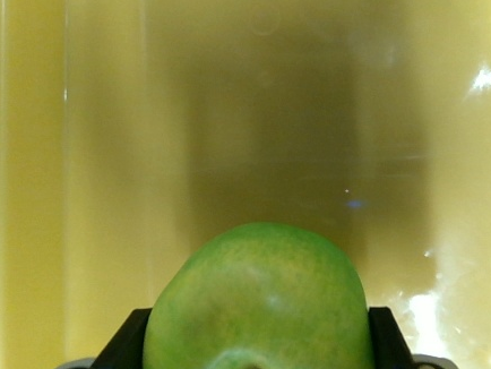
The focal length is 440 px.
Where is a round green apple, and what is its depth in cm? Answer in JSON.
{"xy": [256, 335], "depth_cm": 12.4}
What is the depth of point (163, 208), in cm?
21.3
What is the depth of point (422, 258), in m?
0.192
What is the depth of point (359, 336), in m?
0.131
